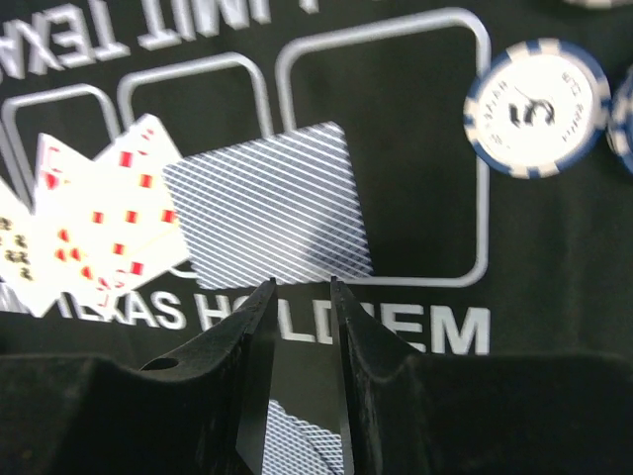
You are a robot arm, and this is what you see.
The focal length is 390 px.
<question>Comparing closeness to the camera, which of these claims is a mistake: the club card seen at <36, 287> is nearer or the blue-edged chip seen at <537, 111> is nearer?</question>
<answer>the club card is nearer</answer>
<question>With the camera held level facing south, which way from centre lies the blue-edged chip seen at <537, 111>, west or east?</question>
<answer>west</answer>
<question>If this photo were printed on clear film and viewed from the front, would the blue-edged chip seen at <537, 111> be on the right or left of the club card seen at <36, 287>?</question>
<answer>right</answer>
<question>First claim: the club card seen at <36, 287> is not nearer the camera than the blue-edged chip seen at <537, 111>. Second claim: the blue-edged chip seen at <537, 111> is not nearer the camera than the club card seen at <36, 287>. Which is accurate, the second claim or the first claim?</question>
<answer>the first claim</answer>
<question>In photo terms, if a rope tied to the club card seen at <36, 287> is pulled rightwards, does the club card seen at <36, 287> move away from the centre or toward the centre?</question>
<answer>toward the centre</answer>
